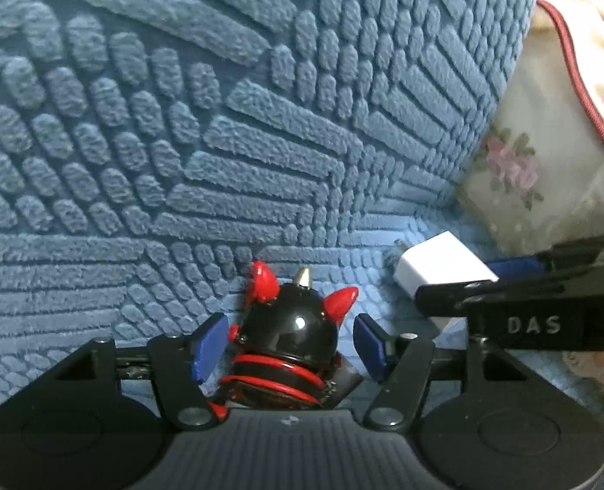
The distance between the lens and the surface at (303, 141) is 12 centimeters.
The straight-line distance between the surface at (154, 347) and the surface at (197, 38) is 9 centimeters.
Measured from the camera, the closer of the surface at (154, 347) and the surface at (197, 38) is the surface at (197, 38).
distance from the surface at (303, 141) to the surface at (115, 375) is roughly 10 centimeters
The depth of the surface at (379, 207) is 19 centimeters.
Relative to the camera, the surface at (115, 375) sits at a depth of 7 centimeters.
